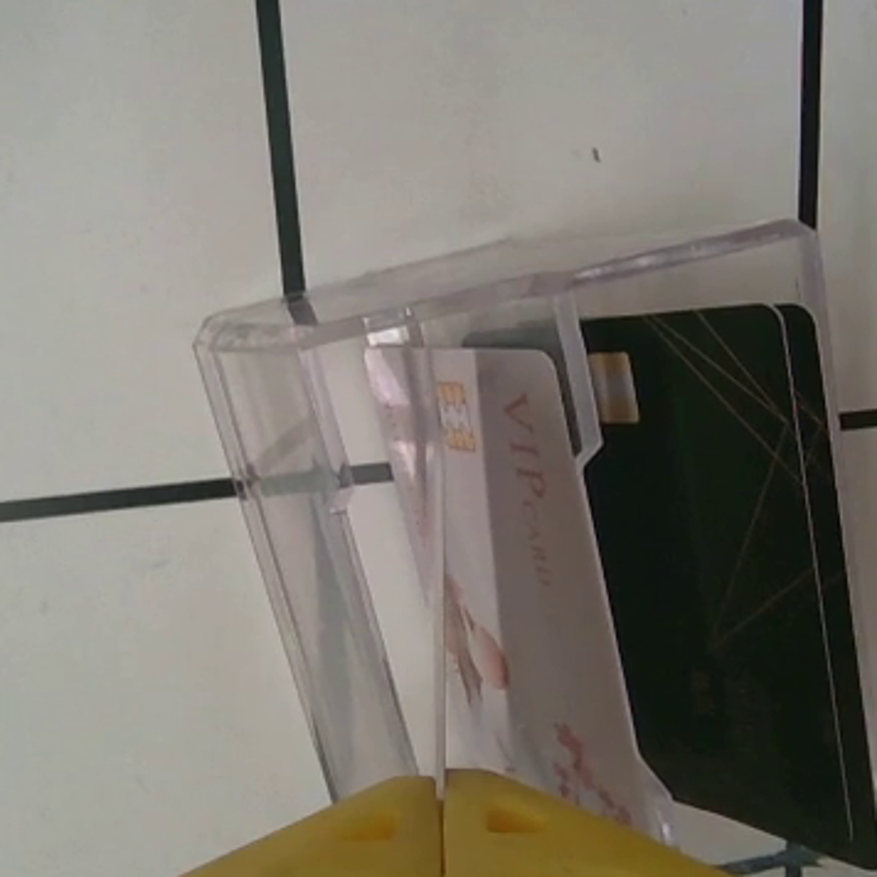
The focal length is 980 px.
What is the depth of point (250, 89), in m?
0.17
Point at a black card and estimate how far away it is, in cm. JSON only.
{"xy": [710, 479], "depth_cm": 16.8}
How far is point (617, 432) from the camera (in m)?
0.18
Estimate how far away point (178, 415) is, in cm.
17.7
